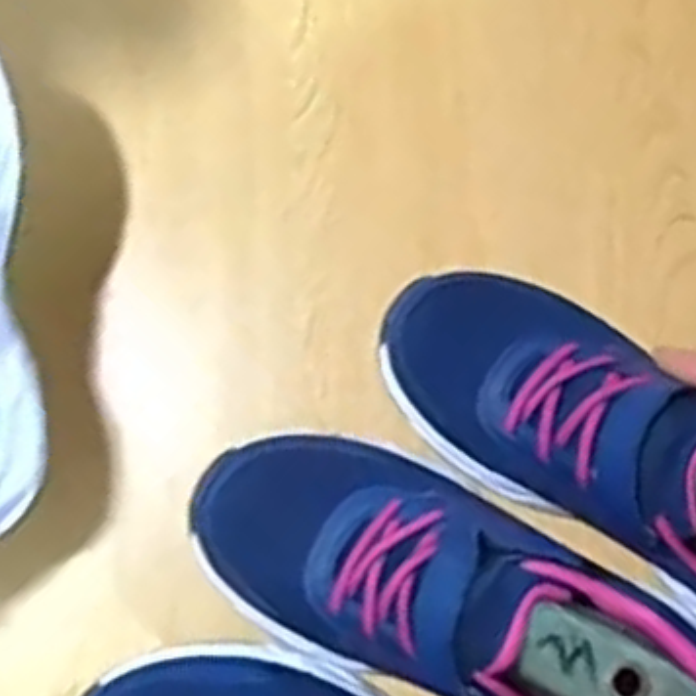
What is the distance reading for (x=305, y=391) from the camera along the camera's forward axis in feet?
1.92

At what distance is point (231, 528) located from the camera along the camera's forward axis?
1.756ft

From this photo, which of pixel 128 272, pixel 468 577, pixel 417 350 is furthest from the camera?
pixel 128 272

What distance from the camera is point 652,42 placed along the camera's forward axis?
0.61 meters

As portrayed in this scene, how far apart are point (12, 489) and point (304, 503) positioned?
122mm

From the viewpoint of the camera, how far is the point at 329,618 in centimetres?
51.5

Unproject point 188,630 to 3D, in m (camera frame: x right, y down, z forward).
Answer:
(-0.069, 0.124, 0.565)

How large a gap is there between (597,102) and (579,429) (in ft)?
0.65

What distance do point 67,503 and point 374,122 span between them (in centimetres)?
23.4

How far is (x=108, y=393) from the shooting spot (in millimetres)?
593

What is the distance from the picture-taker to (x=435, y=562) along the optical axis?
480 mm

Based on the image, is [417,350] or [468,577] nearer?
[468,577]

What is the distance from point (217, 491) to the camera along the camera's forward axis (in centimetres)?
54.1

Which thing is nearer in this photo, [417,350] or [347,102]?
[417,350]

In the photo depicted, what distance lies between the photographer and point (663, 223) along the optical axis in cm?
58.1

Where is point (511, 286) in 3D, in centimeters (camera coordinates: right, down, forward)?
(7.5, -2.8, 54.6)

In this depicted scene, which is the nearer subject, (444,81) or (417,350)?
(417,350)

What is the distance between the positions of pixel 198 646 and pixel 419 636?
0.399ft

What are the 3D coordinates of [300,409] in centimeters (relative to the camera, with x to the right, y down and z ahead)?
(-2.2, 2.8, 58.4)

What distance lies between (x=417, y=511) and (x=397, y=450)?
0.207ft

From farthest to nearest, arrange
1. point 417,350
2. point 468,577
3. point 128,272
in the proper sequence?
point 128,272 > point 417,350 > point 468,577

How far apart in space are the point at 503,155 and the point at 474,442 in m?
0.15

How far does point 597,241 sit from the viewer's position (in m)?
0.58
